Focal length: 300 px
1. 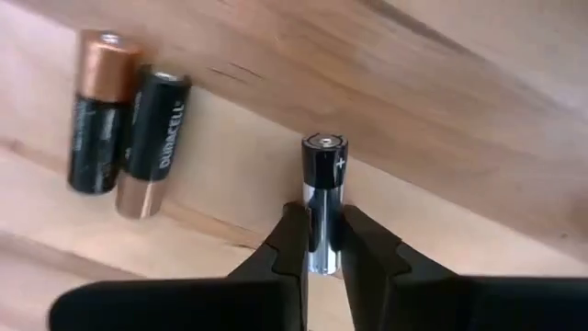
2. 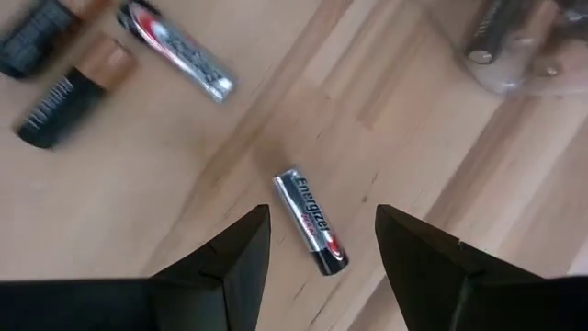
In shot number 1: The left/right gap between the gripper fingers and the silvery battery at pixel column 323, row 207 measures 0.3 cm to the left.
